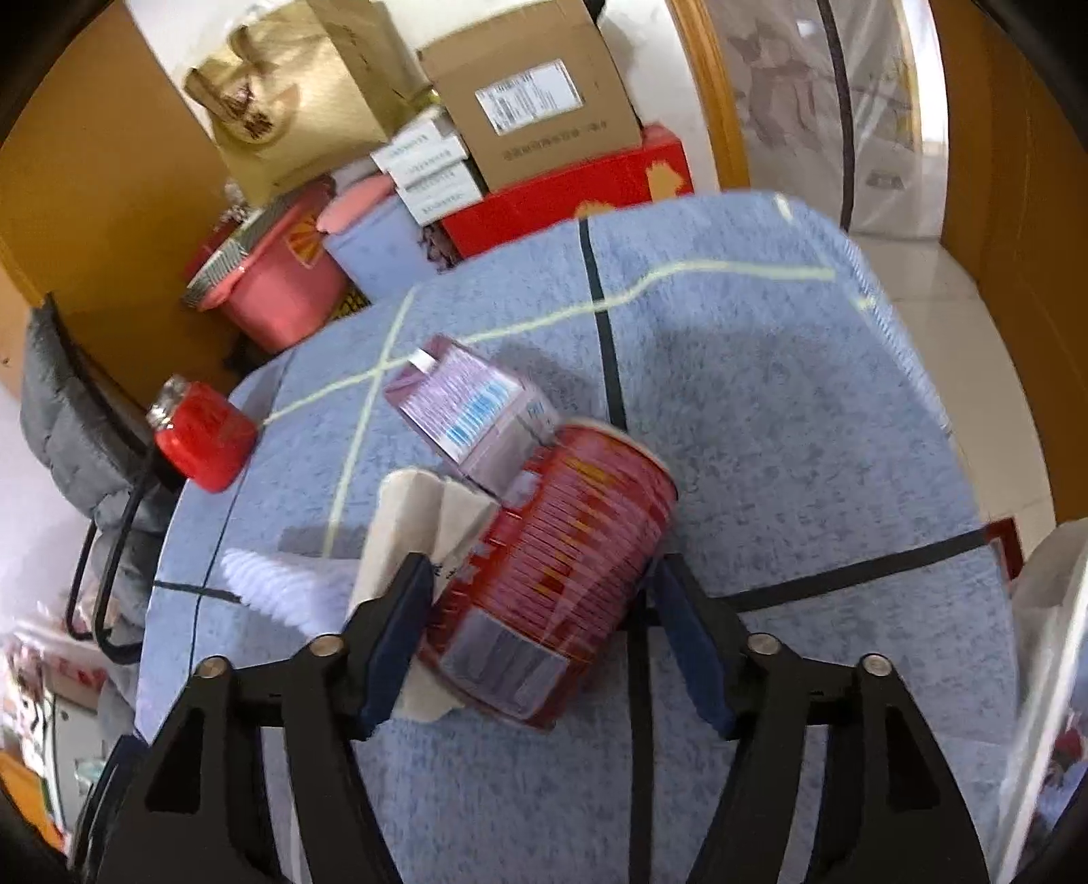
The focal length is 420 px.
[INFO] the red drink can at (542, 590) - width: 5 centimeters
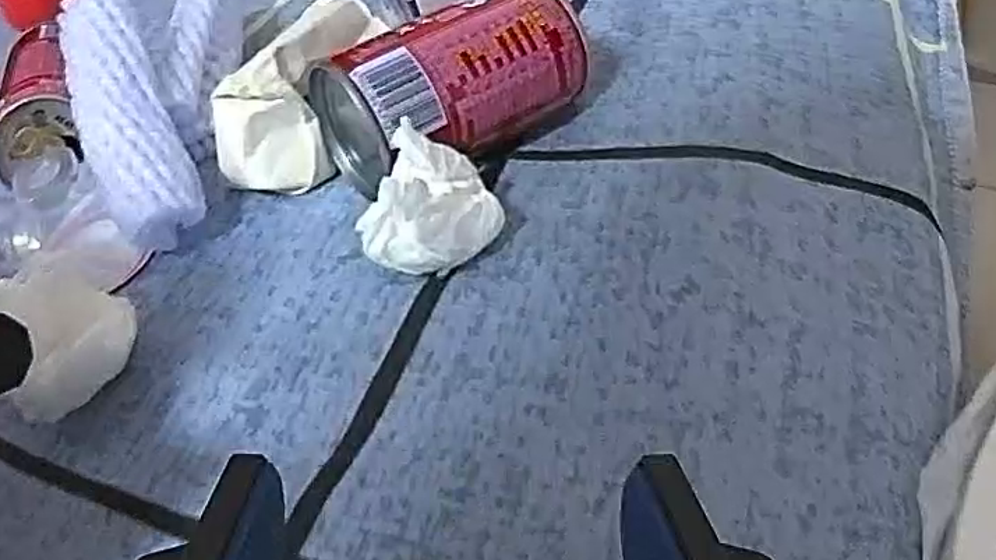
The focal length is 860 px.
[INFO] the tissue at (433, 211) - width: 3 centimeters
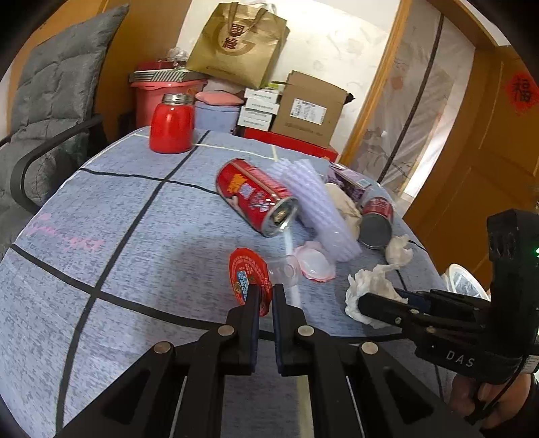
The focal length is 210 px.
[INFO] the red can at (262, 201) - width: 5 centimeters
